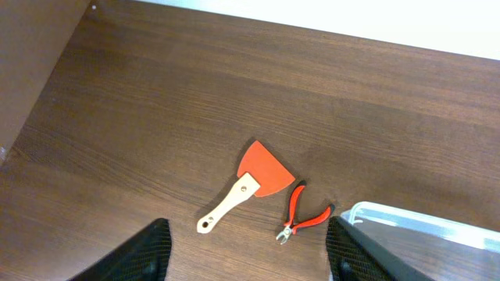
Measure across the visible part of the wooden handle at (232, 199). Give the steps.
Physical span ~ 12.8 cm
Edge pixels: (200, 232), (253, 179)
Span in pixels = sqrt((253 - 200)**2 + (232 - 179)**2) = 75 px
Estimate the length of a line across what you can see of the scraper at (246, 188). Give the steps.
Physical span ~ 18.0 cm
Edge pixels: (202, 233), (276, 159)
Span in pixels = sqrt((276 - 202)**2 + (233 - 159)**2) = 105 px
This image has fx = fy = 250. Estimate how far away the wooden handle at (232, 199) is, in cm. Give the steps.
Depth = focal length * physical span / span in pixels = 250 * 12.8 / 75 = 42.7 cm
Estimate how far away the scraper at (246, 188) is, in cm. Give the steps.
Depth = focal length * physical span / span in pixels = 250 * 18.0 / 105 = 42.9 cm
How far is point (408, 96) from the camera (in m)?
0.49
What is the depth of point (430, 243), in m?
0.41
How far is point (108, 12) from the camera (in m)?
0.60
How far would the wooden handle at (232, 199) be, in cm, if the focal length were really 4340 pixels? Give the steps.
Depth = focal length * physical span / span in pixels = 4340 * 12.8 / 75 = 740.7 cm
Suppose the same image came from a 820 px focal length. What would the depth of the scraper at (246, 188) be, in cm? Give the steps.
Depth = focal length * physical span / span in pixels = 820 * 18.0 / 105 = 140.6 cm
